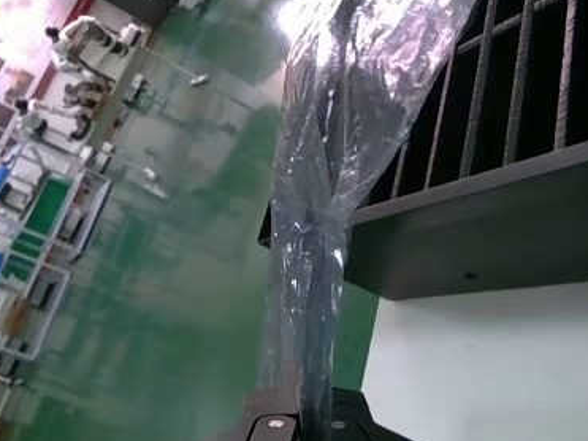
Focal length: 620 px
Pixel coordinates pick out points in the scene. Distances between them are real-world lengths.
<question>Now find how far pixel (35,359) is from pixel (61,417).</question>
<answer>Around 1.74 m.</answer>
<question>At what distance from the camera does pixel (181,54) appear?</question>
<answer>Its depth is about 6.44 m.</answer>
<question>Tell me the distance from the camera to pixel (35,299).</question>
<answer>Roughly 6.14 m.</answer>
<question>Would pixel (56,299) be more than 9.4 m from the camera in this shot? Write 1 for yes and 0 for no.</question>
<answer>0</answer>
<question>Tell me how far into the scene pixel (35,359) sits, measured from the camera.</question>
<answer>Maybe 6.02 m.</answer>
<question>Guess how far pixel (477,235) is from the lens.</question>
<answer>It's 0.45 m away.</answer>
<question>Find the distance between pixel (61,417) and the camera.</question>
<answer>Pixel (61,417) sits about 4.49 m away.</answer>
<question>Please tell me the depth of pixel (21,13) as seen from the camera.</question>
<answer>6.69 m or so.</answer>
